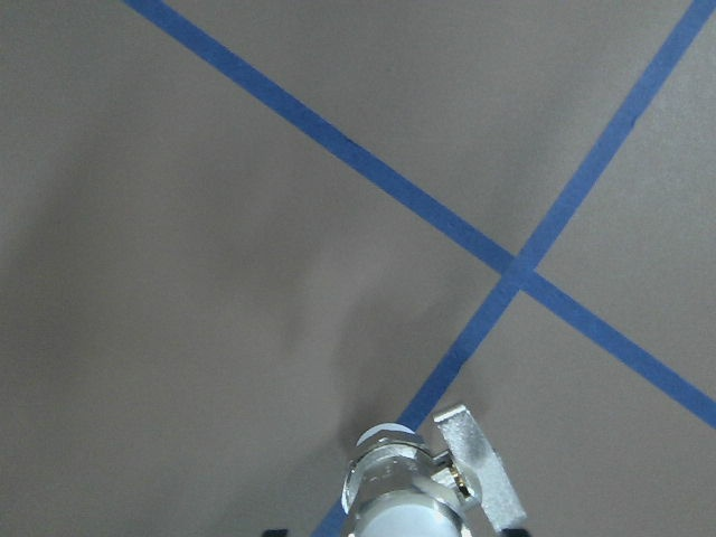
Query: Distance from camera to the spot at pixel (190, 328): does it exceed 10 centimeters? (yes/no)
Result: Yes.
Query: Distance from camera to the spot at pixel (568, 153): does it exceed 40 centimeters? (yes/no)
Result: No.
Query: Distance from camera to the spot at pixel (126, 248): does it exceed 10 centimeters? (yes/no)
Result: Yes.
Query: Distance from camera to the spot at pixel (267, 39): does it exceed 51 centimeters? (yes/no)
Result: No.
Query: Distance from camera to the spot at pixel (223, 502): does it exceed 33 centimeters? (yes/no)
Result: No.
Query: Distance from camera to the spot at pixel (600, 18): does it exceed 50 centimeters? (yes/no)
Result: No.
